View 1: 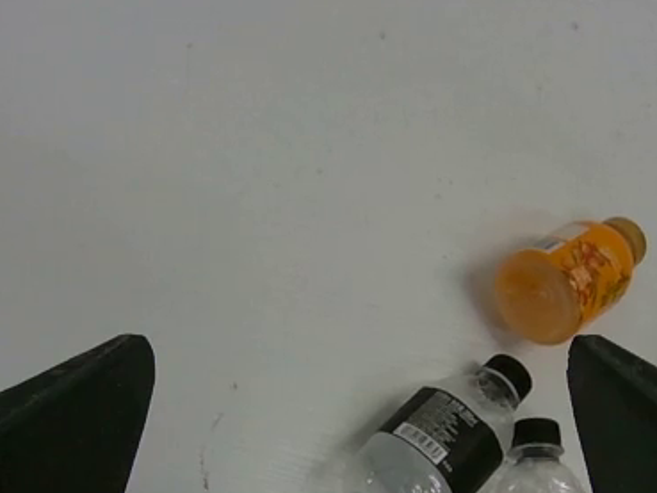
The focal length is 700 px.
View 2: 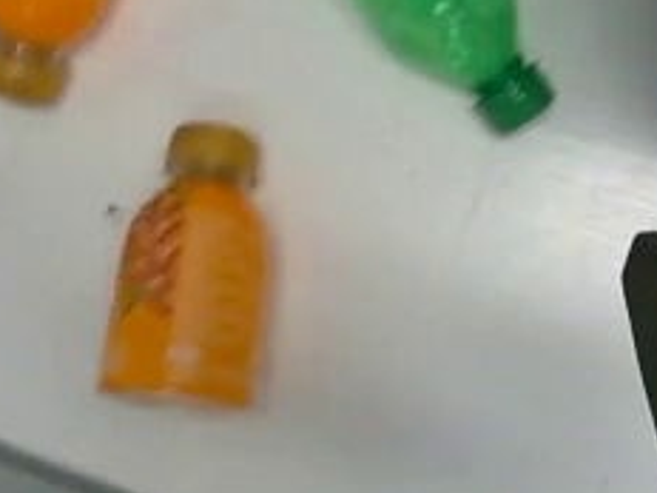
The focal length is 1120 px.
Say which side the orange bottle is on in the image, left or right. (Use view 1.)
right
